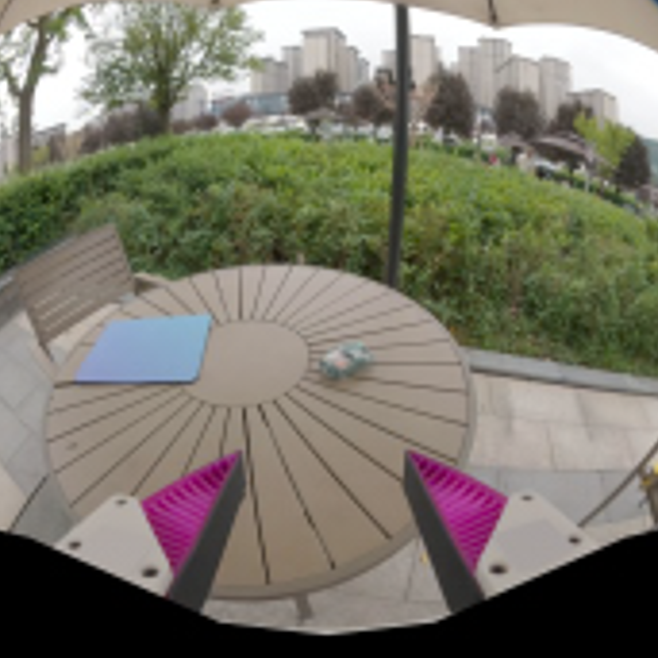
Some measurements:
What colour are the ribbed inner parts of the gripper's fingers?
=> The ribbed inner parts of the gripper's fingers are magenta.
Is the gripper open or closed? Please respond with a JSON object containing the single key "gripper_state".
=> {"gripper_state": "open"}
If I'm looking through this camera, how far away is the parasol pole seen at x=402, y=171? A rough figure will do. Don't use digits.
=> one thousand thirty-three millimetres
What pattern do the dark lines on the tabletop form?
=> The dark lines radiate outwards from a plain central disc towards the rim.
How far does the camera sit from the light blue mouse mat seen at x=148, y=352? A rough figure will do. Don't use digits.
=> five hundred eighty-two millimetres
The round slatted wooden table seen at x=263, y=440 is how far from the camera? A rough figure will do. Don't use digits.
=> four hundred forty-six millimetres
